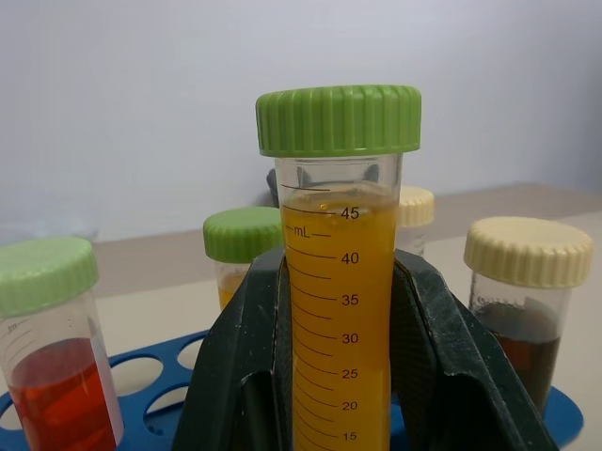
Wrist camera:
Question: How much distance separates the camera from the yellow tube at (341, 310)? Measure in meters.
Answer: From the viewpoint of this photo, the yellow tube at (341, 310) is 0.080 m away.

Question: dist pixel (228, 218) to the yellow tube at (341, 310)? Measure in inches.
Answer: The Euclidean distance from pixel (228, 218) to the yellow tube at (341, 310) measures 3.5 in.

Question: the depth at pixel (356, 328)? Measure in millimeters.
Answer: The range from the camera to pixel (356, 328) is 82 mm.

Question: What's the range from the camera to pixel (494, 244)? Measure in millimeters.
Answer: Pixel (494, 244) has a depth from the camera of 120 mm.

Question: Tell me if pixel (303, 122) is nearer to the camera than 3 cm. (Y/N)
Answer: N

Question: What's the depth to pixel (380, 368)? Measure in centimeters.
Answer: The estimated depth of pixel (380, 368) from the camera is 8.8 cm.

